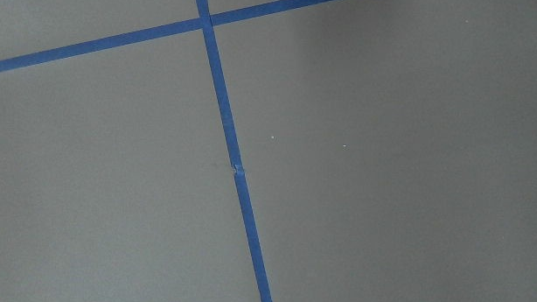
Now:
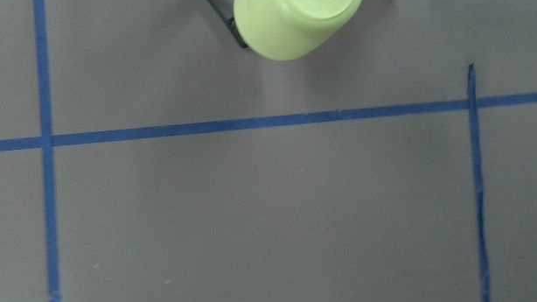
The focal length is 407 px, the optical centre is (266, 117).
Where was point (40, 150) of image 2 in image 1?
[201, 30]
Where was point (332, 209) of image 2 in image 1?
[501, 60]
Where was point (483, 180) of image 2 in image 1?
out of view
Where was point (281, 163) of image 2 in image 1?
[443, 17]
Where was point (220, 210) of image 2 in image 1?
[385, 72]
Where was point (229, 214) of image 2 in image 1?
[394, 75]
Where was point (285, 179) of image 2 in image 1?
[449, 34]
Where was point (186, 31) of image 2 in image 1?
out of view
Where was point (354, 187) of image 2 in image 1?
[523, 34]
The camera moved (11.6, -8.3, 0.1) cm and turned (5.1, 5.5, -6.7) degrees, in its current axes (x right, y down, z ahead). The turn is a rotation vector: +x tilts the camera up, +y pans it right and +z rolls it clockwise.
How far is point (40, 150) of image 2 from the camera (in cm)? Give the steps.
Match in image 1: (201, 30)
Lens distortion: small
Corrected for the turn = (201, 30) rotated by (-5.1, -5.5, 6.7) degrees = (170, 57)
Parallax in x = 170 - 40 = 130 px
Pixels from centre = 170 - 266 = -96 px
Depth = (focal length · move right - pixels from centre · move ahead) / parallax = (407 · 11.6 - (-96) · 0.1) / 130 = (4721.2 - (-9.6)) / 130 = 4730.8 / 130 = 36.4 cm
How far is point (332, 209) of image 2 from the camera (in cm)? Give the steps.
Match in image 1: (501, 60)
Lens distortion: small
Corrected for the turn = (501, 60) rotated by (-5.1, -5.5, 6.7) degrees = (453, 122)
Parallax in x = 453 - 332 = 121 px
Pixels from centre = 453 - 266 = 187 px
Depth = (focal length · move right - pixels from centre · move ahead) / parallax = (407 · 11.6 - 187 · 0.1) / 121 = (4721.2 - 18.7) / 121 = 4702.5 / 121 = 38.9 cm
